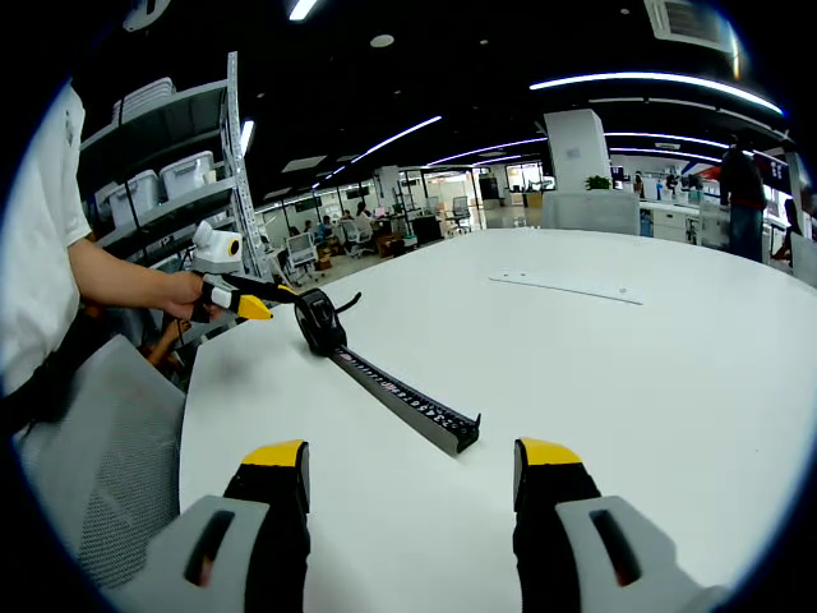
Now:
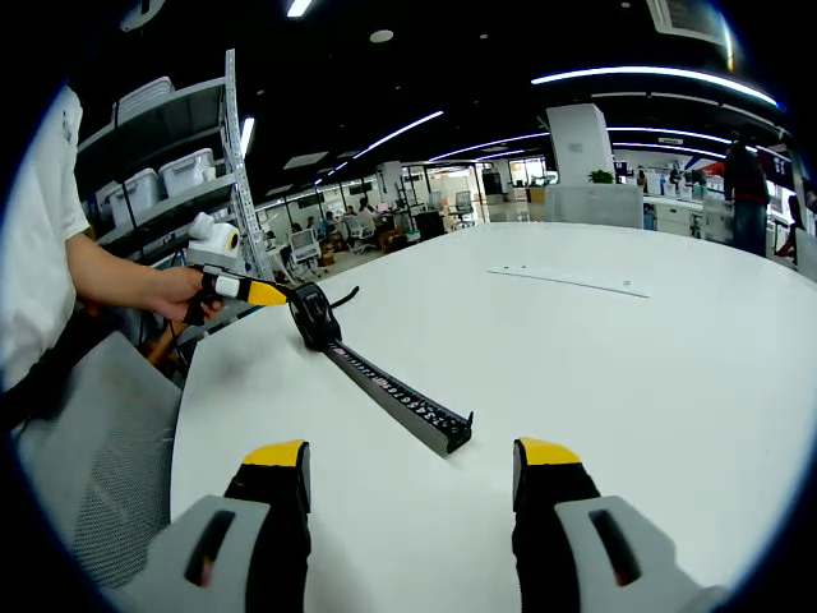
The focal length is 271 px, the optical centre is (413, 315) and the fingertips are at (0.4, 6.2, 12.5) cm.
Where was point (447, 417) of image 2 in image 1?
[455, 419]
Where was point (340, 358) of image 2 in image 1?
[347, 363]
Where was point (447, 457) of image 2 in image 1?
[457, 457]
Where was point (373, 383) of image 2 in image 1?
[382, 388]
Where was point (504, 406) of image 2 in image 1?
[509, 409]
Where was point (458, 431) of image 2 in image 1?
[467, 432]
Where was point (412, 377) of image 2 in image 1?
[419, 381]
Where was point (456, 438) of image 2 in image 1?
[465, 439]
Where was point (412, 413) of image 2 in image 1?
[422, 415]
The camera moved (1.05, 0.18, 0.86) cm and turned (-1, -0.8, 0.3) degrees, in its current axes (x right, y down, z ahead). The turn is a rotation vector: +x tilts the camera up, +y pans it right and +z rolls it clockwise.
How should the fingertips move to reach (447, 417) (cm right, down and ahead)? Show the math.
In image 1: (455, 419)
Lens distortion: too large to triangulate
Estimated depth ~ 18.1 cm
Right of the camera ~ 2.4 cm
Down from the camera ~ 7.2 cm
From the fingertips = (right, down, depth) - fingertips = (2.4, 7.2, 18.1) - (0.4, 6.2, 12.5) = (2.0, 1.0, 5.6) cm
Between the fingers? no
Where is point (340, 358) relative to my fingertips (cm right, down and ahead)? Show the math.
In image 1: (347, 363)
Lens distortion: too large to triangulate
Estimated depth ~ 30.0 cm
Right of the camera ~ -8.4 cm
Down from the camera ~ 4.9 cm
From the fingertips = (right, down, depth) - fingertips = (-8.4, 4.9, 30.0) - (0.4, 6.2, 12.5) = (-8.8, -1.3, 17.5) cm
Between the fingers? no
